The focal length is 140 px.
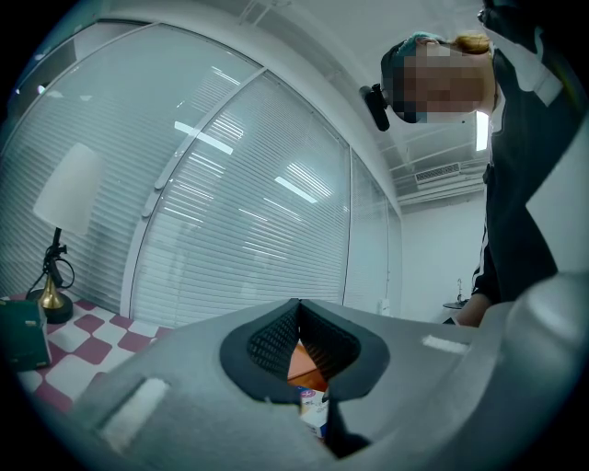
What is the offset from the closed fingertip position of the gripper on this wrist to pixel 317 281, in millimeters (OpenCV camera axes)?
(114, 223, 646)

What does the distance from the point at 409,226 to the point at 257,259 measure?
10.693ft

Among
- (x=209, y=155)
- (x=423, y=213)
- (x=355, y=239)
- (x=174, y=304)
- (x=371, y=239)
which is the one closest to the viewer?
(x=174, y=304)

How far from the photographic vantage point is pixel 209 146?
456 mm

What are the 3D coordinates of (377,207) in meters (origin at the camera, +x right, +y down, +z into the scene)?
(1.039, -0.328, 1.588)

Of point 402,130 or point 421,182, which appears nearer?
point 402,130

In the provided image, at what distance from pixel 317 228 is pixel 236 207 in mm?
471

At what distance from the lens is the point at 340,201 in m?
1.008

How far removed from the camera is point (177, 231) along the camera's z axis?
14.79 inches

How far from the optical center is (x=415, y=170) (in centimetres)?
234.6

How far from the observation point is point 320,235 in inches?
32.30

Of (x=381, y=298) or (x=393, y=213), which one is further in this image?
(x=393, y=213)

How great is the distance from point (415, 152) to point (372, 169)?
5.205 feet

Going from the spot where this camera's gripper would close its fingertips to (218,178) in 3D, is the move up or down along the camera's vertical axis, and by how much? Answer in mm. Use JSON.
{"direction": "up", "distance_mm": 267}

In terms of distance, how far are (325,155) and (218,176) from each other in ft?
2.694

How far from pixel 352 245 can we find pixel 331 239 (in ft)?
0.880

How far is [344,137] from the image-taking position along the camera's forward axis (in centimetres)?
123.3

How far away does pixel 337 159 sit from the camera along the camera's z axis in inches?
42.65

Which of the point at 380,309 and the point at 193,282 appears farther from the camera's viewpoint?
the point at 380,309

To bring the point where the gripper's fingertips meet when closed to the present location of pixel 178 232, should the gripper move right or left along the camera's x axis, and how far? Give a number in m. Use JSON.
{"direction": "left", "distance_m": 0.395}

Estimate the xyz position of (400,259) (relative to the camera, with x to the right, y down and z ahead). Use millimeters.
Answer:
(1980, 501, 2221)

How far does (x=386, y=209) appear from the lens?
1889 mm

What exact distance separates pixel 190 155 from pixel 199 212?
0.223 meters

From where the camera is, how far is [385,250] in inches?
62.47

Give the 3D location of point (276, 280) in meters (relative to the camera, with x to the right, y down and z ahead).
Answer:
(-0.085, 0.210, 0.598)

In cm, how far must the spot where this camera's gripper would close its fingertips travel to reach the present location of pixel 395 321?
6.9

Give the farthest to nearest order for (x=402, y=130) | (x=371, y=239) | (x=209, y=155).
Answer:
(x=402, y=130) > (x=371, y=239) > (x=209, y=155)
